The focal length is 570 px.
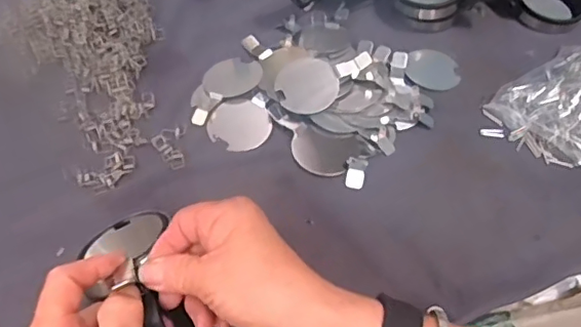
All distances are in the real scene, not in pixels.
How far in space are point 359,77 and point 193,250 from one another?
230 millimetres

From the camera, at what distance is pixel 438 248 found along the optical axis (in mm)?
427

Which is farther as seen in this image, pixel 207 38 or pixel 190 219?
pixel 207 38

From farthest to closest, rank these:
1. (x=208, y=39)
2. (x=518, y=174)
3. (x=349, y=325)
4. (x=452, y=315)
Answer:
(x=208, y=39)
(x=518, y=174)
(x=452, y=315)
(x=349, y=325)

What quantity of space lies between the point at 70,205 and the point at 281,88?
0.646ft

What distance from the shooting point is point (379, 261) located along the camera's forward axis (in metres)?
0.423

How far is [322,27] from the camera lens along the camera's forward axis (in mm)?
567

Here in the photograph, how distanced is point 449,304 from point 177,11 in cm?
37.6

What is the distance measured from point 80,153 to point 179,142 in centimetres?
8.0

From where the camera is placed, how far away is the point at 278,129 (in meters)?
0.493

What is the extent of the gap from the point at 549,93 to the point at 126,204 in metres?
0.371

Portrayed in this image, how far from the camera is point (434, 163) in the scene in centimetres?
48.1

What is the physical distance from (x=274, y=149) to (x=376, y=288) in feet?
0.456

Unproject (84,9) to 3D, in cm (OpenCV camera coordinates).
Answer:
(-18.7, -14.0, 51.0)

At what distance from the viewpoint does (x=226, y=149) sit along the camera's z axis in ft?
1.565

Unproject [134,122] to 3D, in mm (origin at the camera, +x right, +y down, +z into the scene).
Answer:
(-134, -36, 489)

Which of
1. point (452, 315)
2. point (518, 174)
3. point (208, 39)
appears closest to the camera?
point (452, 315)

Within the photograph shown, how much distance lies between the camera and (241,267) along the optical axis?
31.8cm

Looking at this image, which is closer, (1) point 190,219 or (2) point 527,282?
(1) point 190,219

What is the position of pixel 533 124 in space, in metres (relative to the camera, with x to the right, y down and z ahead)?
(0.208, -0.034, 0.495)

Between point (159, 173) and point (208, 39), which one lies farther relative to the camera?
point (208, 39)

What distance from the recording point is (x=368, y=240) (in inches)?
17.05

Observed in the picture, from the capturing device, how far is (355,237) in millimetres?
435
